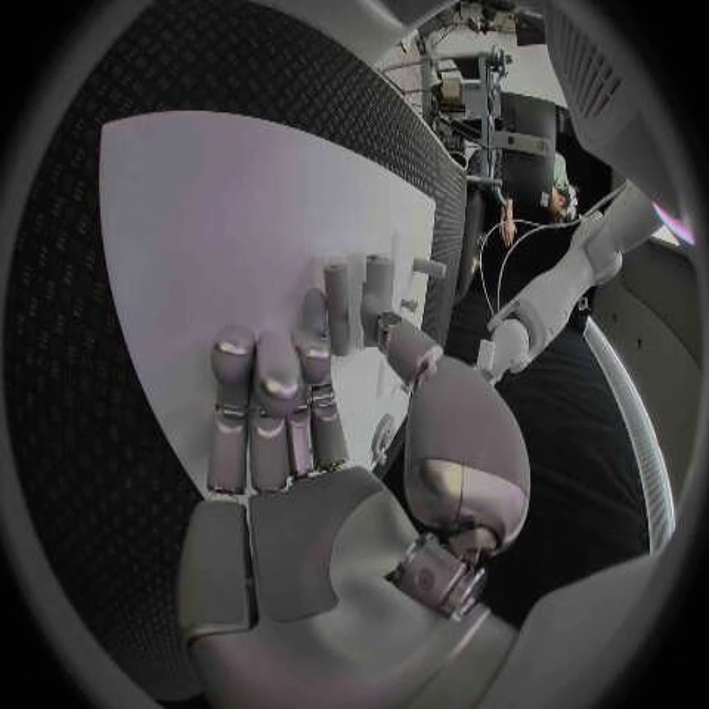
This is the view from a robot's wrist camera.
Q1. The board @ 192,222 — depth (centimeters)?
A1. 6.5 cm.

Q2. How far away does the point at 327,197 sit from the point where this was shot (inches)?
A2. 4.7 in.

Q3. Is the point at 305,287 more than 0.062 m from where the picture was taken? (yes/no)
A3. Yes.

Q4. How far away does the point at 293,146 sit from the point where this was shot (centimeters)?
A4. 9.0 cm.

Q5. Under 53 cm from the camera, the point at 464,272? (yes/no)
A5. No.

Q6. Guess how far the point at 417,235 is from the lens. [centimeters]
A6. 25.3 cm.

